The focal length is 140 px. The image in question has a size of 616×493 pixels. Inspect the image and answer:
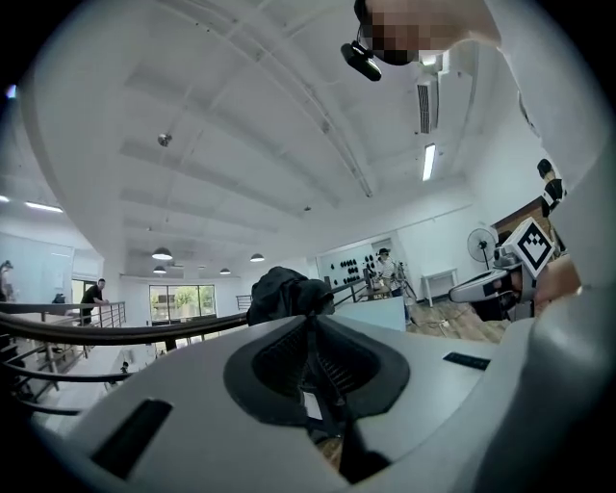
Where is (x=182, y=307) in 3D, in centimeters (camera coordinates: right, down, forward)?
(-613.7, 302.2, 539.7)

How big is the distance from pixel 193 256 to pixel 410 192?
861.3 centimetres

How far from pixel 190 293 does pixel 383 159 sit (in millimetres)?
9176

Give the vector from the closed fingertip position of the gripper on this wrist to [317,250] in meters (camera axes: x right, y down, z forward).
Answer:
(0.279, 0.142, 5.084)

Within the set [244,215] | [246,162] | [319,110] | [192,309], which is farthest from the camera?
[192,309]

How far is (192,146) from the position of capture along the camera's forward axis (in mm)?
1881

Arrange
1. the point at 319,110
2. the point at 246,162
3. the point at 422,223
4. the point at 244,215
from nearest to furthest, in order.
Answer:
the point at 319,110
the point at 246,162
the point at 422,223
the point at 244,215

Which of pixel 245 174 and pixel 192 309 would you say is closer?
pixel 245 174

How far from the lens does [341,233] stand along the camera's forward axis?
4767 millimetres

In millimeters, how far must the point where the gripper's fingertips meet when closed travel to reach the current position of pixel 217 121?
2816

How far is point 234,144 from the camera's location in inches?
85.46

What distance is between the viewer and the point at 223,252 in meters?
6.44

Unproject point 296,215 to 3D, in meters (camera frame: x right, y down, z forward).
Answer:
(-0.437, -1.082, 5.112)

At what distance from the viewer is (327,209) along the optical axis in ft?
16.64

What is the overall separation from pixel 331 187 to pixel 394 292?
9.989 ft

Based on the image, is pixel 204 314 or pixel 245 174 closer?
pixel 245 174

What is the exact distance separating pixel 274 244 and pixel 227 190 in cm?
329.1

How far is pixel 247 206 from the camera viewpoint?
13.379ft

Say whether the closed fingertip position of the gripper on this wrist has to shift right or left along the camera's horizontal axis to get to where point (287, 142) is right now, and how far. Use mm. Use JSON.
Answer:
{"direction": "left", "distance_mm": 406}

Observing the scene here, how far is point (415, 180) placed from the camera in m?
3.49

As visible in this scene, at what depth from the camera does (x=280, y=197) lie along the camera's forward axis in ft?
13.33

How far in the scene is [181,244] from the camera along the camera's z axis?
476.7 centimetres

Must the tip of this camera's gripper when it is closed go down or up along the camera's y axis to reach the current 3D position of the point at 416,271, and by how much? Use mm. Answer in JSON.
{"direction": "down", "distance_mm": 620}

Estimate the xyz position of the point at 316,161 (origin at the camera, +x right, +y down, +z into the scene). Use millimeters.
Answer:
(151, -1814, 2870)

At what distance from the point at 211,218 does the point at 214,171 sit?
1.75 metres

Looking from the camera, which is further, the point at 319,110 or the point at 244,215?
the point at 244,215

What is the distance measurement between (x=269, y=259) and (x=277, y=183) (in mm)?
3695
